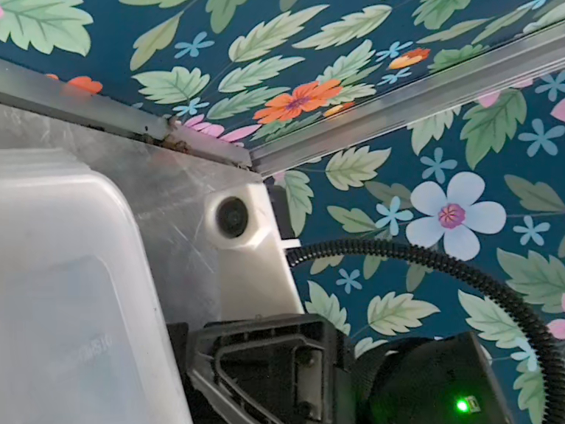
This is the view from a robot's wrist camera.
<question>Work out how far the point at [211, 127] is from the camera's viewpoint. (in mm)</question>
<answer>Approx. 501 millimeters</answer>
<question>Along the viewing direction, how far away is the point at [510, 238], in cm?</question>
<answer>Approx. 60.4 centimeters</answer>
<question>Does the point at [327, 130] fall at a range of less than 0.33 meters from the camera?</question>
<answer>Nope</answer>
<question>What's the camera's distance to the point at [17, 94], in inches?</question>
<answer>Approx. 10.3 inches</answer>
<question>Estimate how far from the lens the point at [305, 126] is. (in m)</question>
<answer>Approx. 0.623 meters</answer>
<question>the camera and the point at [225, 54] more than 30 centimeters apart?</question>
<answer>Yep</answer>
